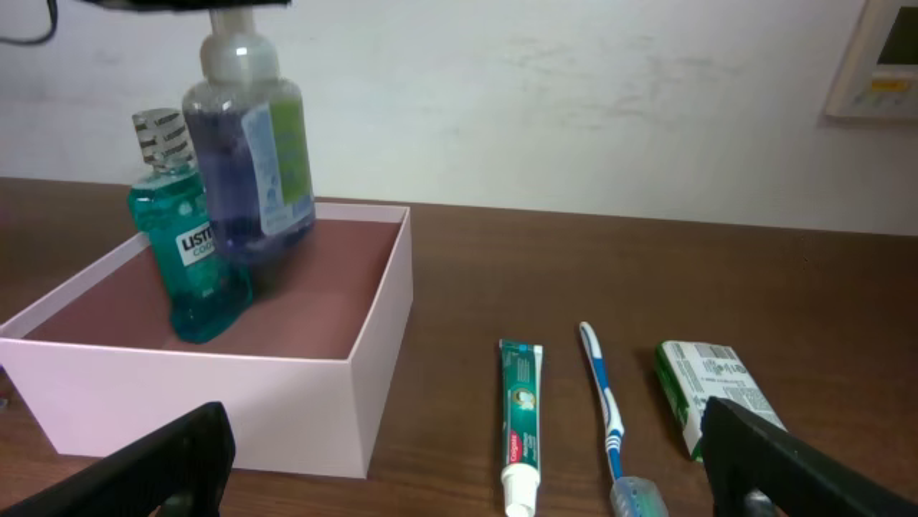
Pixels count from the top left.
[request] how much further does the gripper need to advance to be level with the toothpaste at <521, 356>
Answer in cm. A rough figure will do. Just the number.
[reply] 21
[request] Teleop check — nudging the hand 60 cm forward, would it still be short of the teal Listerine mouthwash bottle at <208, 287>? Write 1 for yes and 0 for no.
[reply] 0
[request] How much left-right adjustment before the fingers are lined up with the toothpaste at <521, 356> (cm)? A rough figure will do. Just the number. Count left as positive.
[reply] -5
[request] The teal Listerine mouthwash bottle at <208, 287>: left or right of the hand?
[reply] left
